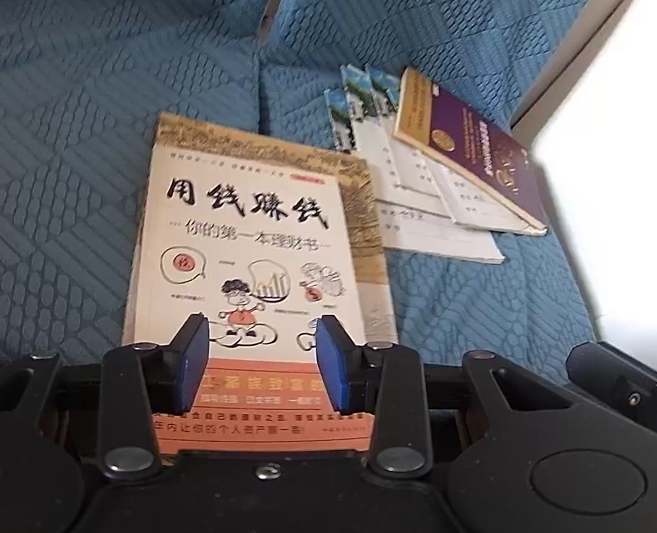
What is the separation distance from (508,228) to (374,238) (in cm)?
19.9

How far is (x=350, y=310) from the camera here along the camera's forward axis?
0.328 meters

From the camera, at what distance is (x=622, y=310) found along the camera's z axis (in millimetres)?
538

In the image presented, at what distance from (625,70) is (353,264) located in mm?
527

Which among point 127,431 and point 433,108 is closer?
point 127,431

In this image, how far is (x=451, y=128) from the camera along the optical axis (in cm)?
53.7

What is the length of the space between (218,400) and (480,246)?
31.6 cm

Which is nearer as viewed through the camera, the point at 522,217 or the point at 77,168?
the point at 77,168

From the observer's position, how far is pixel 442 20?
50.4cm

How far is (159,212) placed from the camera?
0.304 metres

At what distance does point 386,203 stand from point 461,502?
39.3 cm

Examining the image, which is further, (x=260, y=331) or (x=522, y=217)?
(x=522, y=217)

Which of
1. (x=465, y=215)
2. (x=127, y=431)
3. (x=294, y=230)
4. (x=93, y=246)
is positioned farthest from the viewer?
(x=465, y=215)

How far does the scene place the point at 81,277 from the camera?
274 mm

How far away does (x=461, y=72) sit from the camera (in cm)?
57.2

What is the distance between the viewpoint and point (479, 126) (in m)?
0.584

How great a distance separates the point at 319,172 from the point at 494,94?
0.331 metres

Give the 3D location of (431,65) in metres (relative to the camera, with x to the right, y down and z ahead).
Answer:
(0.142, -0.260, 0.572)

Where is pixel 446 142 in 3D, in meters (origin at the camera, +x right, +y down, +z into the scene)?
(0.137, -0.137, 0.510)

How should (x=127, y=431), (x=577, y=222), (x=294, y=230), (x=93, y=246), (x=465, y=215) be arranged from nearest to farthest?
1. (x=127, y=431)
2. (x=93, y=246)
3. (x=294, y=230)
4. (x=465, y=215)
5. (x=577, y=222)

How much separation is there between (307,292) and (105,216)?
0.151 m

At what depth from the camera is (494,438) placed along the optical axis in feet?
0.224

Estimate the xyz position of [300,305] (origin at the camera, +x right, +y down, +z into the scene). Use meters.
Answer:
(-0.018, 0.026, 0.314)
